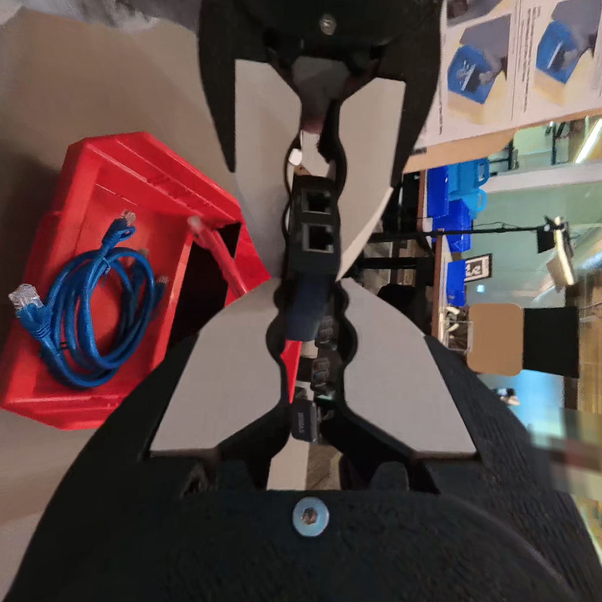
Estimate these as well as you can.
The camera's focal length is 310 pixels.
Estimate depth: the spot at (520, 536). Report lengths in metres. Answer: Around 0.049 metres.
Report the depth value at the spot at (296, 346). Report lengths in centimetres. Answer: Around 44.4 centimetres.
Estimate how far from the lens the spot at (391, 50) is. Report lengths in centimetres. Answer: Around 12.1 centimetres.
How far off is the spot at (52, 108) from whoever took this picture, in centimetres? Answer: Around 27.4 centimetres.
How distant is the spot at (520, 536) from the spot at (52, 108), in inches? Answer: Around 15.4 inches.
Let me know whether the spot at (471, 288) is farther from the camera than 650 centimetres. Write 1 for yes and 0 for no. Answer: 0
